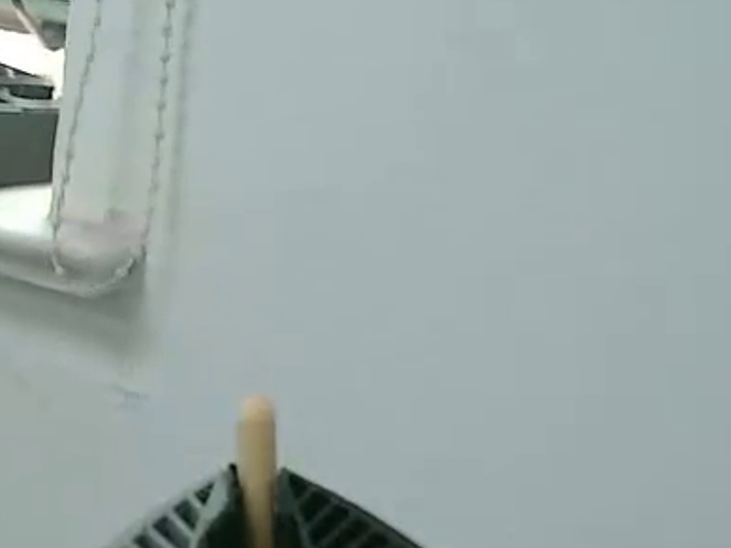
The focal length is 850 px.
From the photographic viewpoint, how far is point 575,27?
36.9 cm

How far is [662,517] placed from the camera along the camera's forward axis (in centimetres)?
39.0

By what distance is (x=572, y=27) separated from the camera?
0.37 meters

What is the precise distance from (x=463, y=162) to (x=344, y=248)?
71 mm

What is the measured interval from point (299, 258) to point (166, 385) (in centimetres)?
11.3

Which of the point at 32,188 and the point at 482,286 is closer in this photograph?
the point at 482,286

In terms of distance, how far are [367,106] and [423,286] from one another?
8.8 centimetres

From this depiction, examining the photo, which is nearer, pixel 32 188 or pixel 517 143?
pixel 517 143

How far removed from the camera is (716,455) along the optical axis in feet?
1.24

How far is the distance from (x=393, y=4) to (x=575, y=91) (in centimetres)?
8.9

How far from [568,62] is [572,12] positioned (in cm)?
2.0

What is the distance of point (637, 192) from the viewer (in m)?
0.37

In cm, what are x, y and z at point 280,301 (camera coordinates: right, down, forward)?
(-4.4, 1.4, 43.6)

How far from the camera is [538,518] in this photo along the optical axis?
410mm

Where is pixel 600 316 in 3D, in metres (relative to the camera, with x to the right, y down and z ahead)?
(0.105, 0.019, 0.386)

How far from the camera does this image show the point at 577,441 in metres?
0.40

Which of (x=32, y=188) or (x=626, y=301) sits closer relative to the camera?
(x=626, y=301)

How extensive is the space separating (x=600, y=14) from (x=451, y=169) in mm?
88

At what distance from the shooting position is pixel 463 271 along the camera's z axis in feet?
1.32

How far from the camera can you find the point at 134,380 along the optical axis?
0.47 meters

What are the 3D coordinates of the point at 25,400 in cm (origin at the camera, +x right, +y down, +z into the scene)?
(-20.6, 7.7, 50.3)
